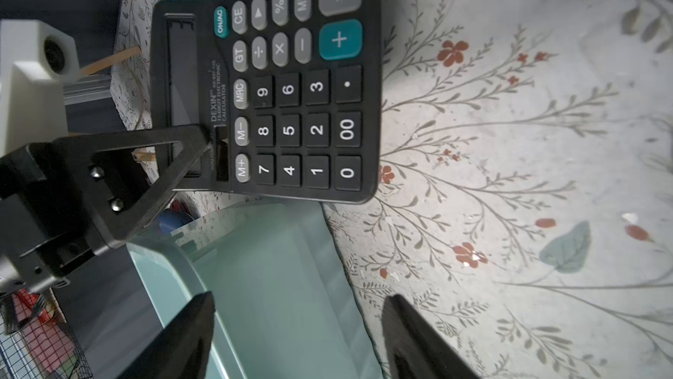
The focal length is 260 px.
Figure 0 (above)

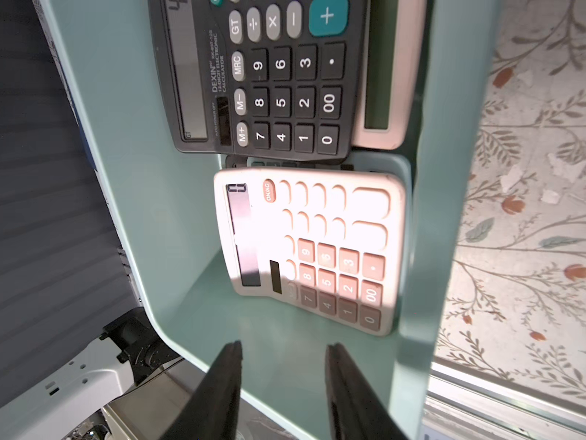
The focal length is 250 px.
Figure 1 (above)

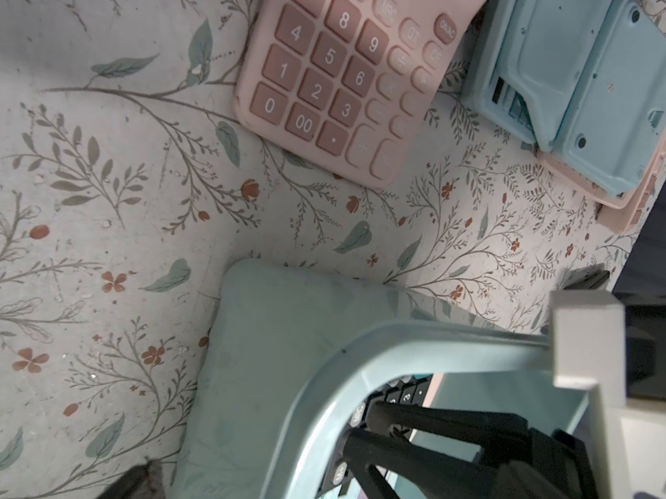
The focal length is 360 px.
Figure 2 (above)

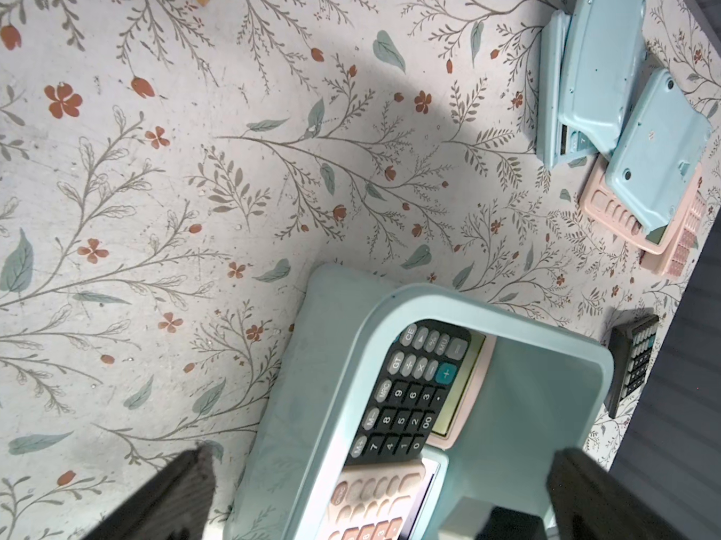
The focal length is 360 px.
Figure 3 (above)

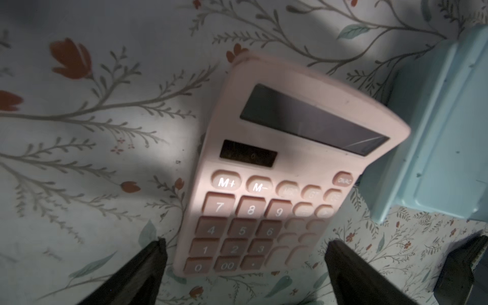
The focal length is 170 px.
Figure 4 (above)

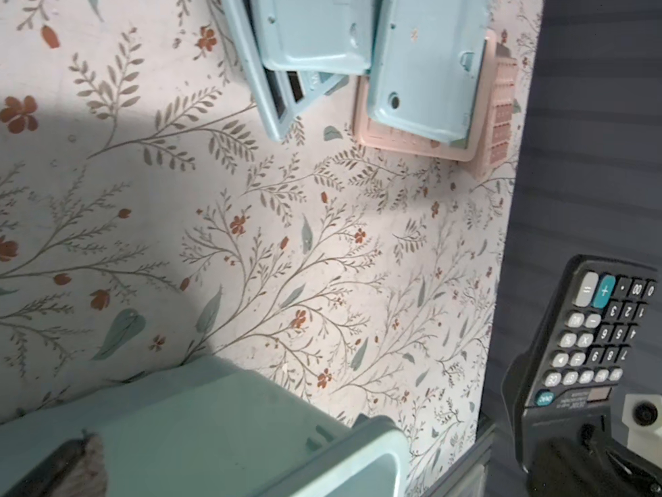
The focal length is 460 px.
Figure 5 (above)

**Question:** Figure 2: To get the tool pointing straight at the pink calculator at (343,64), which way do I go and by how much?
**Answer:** Approximately 1 centimetre to the right and 10 centimetres up.

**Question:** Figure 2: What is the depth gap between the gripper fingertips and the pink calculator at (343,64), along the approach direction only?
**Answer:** The pink calculator at (343,64) is 16 centimetres ahead.

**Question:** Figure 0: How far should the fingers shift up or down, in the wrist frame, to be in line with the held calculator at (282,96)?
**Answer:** 5 centimetres up in the wrist view.

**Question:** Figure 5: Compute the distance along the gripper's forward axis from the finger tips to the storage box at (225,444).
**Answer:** Looks like 8 centimetres.

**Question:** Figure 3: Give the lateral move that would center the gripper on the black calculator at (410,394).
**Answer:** Close to 3 centimetres to the right.

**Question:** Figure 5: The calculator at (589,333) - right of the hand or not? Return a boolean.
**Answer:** true

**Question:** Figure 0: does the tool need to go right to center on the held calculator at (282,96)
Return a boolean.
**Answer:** false

